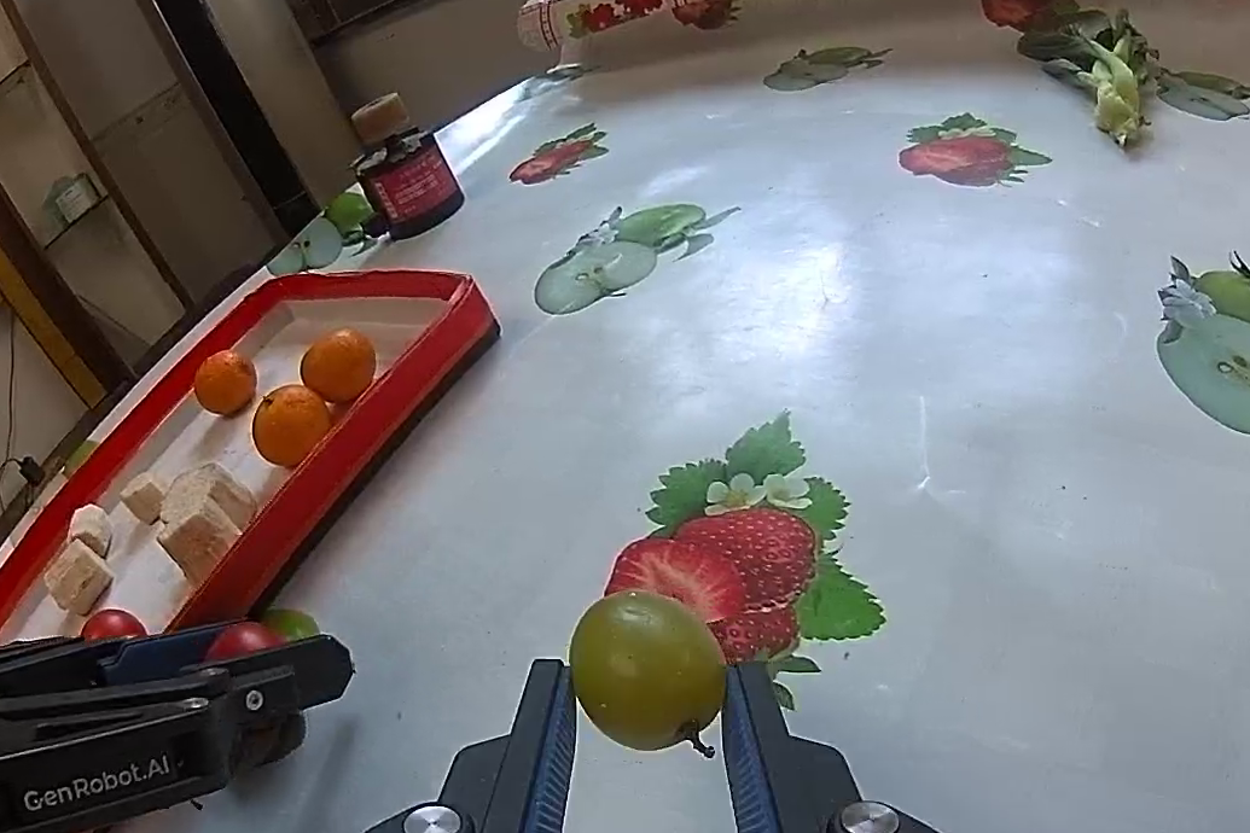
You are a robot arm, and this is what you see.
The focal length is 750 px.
Does the green fruit at (x=646, y=664) measure less than 10 millimetres from side to side?
No.
